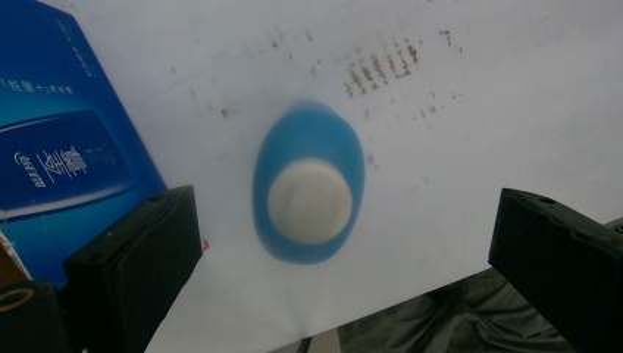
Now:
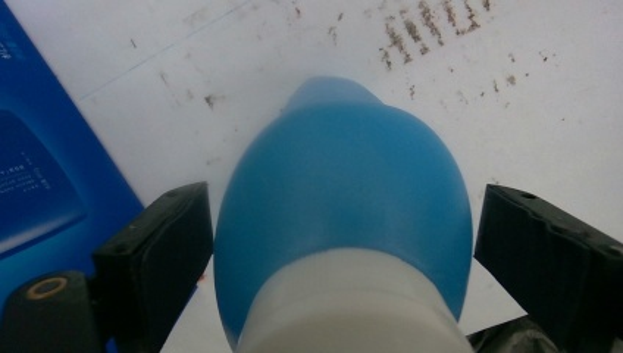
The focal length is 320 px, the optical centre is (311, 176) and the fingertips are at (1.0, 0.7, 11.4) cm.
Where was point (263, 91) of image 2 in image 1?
[263, 108]
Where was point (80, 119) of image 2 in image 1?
[129, 121]
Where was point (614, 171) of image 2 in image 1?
[504, 175]
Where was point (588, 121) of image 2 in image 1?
[484, 139]
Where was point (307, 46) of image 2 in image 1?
[296, 79]
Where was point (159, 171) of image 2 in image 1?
[183, 161]
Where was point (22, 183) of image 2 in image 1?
[102, 159]
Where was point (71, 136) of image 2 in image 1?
[125, 132]
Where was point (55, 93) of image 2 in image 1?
[114, 102]
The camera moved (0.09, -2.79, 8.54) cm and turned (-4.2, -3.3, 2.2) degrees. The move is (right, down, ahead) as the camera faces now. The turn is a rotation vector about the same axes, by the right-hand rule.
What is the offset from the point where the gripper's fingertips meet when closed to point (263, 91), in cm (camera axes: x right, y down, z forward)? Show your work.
Match in image 1: (263, 108)
Lens distortion: small
With the camera's turn undone = (263, 108) rotated by (4.2, 3.3, -2.2) degrees = (278, 85)
Parallax in x = 278 - 263 = 15 px
Pixels from centre = 278 - 311 = -33 px
Depth = (focal length * move right - pixels from centre * move ahead) / parallax = (320 * 0.09 - (-33) * 8.54) / 15 = (28.8 - (-281.82)) / 15 = 310.62 / 15 = 20.7 cm
Right of the camera = (x - centre x) * depth / focal length = (263 - 311) * 20.7 / 320 = -3.1 cm
Down from the camera = (y - centre y) * depth / focal length = (91 - 176) * 20.7 / 320 = -5.5 cm
From the fingertips = (right, down, depth) - fingertips = (-3.1, -5.5, 20.7) - (1.0, 0.7, 11.4) = (-4.1, -6.2, 9.3) cm
If I closed now, would that point be between the fingertips? no
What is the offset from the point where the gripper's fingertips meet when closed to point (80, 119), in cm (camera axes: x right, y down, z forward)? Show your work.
Match in image 1: (129, 121)
Lens distortion: small
With the camera's turn undone = (129, 121) rotated by (4.2, 3.3, -2.2) degrees = (148, 105)
Parallax in x = 148 - 80 = 68 px
Pixels from centre = 148 - 311 = -163 px
Depth = (focal length * move right - pixels from centre * move ahead) / parallax = (320 * 0.09 - (-163) * 8.54) / 68 = (28.8 - (-1392.02)) / 68 = 1420.82 / 68 = 20.9 cm
Right of the camera ≈ -15.3 cm
Down from the camera ≈ -3.8 cm
From the fingertips = (right, down, depth) - fingertips = (-15.3, -3.8, 20.9) - (1.0, 0.7, 11.4) = (-16.3, -4.5, 9.5) cm
If I closed now, would that point be between the fingertips? no
